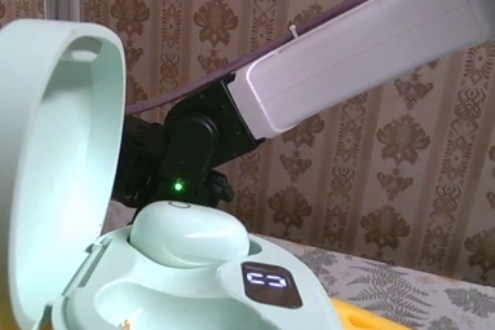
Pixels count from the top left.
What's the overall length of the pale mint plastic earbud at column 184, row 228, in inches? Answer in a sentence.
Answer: Taking its longest dimension, the pale mint plastic earbud at column 184, row 228 measures about 0.8in.
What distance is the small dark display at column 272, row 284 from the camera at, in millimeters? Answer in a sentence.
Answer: Along the camera's viewing axis, the small dark display at column 272, row 284 is 76mm out.
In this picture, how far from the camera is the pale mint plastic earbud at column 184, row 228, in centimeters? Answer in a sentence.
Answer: From the viewpoint of this photo, the pale mint plastic earbud at column 184, row 228 is 8.3cm away.
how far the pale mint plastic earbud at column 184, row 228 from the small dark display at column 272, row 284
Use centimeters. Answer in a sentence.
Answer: A straight line from the pale mint plastic earbud at column 184, row 228 to the small dark display at column 272, row 284 would be 1.7cm long.
